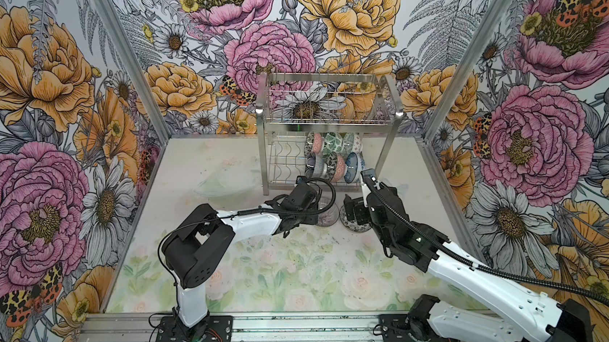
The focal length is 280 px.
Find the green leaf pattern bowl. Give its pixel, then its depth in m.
(332, 140), 1.128 m
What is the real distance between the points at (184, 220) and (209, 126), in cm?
77.0
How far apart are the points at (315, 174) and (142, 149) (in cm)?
67.5
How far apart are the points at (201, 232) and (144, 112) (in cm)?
75.4
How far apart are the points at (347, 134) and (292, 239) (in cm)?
48.0
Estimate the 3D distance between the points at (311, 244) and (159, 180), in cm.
63.0
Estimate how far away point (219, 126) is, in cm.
122.9
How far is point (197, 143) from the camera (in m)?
1.213
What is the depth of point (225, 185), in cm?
104.9
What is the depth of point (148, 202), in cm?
101.1
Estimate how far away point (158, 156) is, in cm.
120.7
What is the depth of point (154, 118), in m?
1.152
